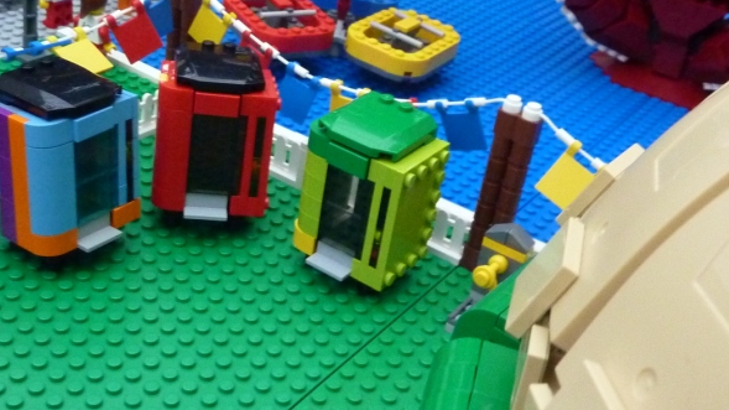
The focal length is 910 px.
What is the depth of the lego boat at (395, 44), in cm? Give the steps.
Edge pixels: (350, 23), (447, 63)
Actual size ~ 5.6 cm
Size in the image = sqrt((447 - 350)**2 + (63 - 23)**2) = 105 px
Depth = focal length * actual size / size in the image = 910 * 5.6 / 105 = 48.5 cm
